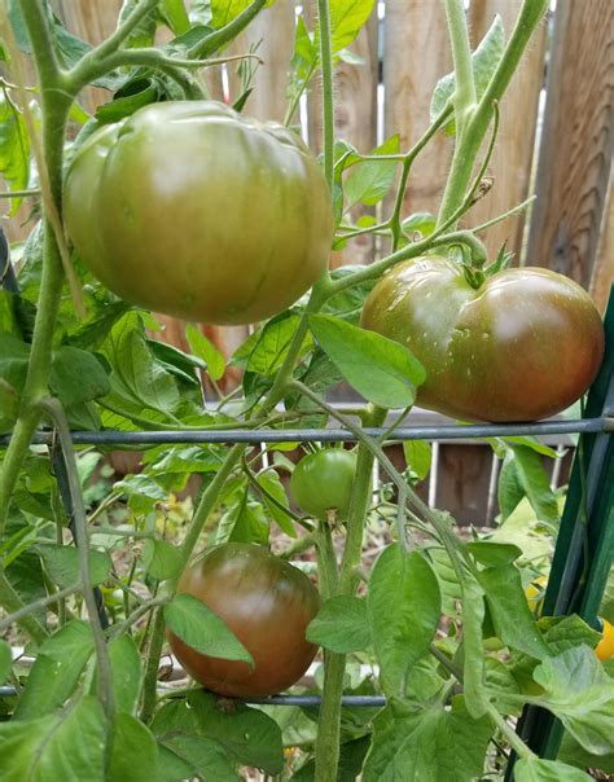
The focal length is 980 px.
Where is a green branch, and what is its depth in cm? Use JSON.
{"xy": [83, 552], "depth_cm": 39.2}
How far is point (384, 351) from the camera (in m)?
0.405
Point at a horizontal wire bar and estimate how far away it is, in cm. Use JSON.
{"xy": [316, 701], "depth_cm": 54.1}
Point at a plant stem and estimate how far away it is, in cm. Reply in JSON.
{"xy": [346, 588], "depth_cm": 51.9}
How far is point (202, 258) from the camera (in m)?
0.350
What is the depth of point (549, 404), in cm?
43.8
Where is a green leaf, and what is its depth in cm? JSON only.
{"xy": [402, 613], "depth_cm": 41.0}
